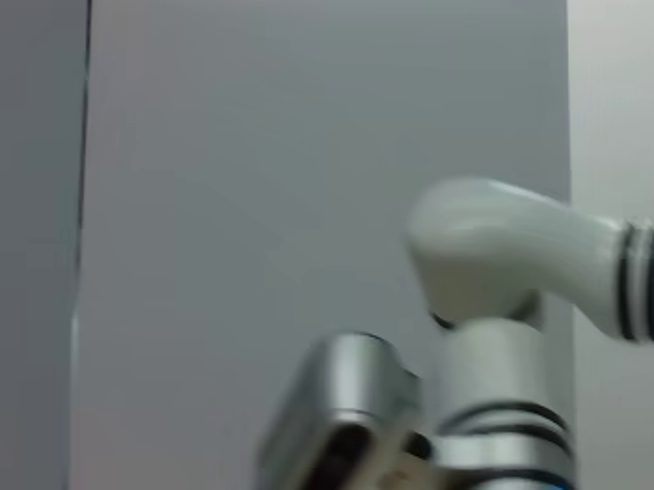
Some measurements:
Relative to the camera, the point at (653, 25) is deeper than the point at (176, 334) by 1.60 m.
Relative to the camera, the point at (653, 136) is deeper than the point at (198, 90) by 1.53 m.
Relative to the camera, the point at (638, 23) is deeper than the point at (517, 27) by 1.59 m.
The camera is separated from the point at (118, 261) by 0.92 m.
Going straight from the point at (198, 90) to the point at (176, 334) covers 0.20 m.
